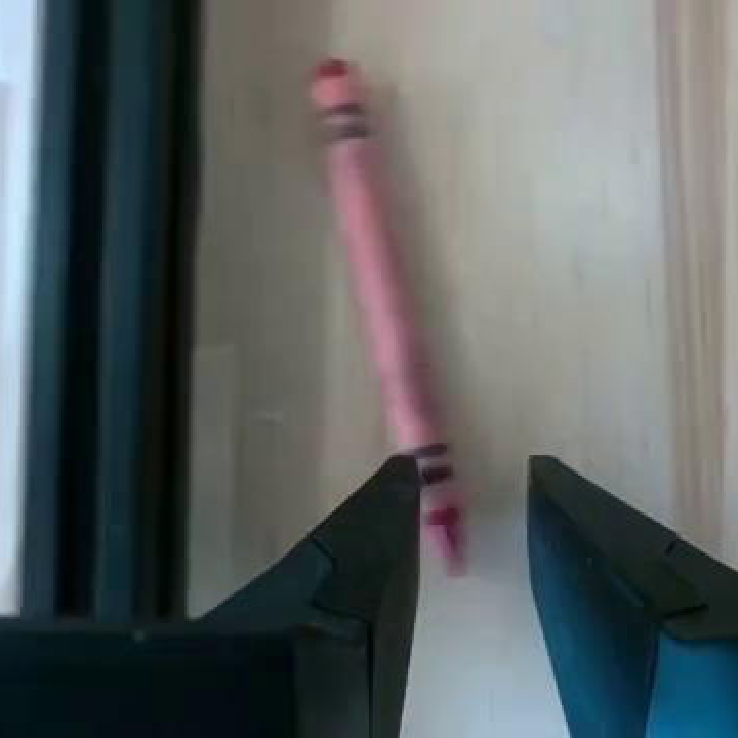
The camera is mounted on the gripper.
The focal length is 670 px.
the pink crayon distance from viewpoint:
108 millimetres
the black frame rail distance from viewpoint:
101 millimetres
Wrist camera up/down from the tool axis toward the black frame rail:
up
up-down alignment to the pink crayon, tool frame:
up by 30 millimetres
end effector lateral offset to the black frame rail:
left by 55 millimetres
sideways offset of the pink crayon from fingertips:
left by 16 millimetres
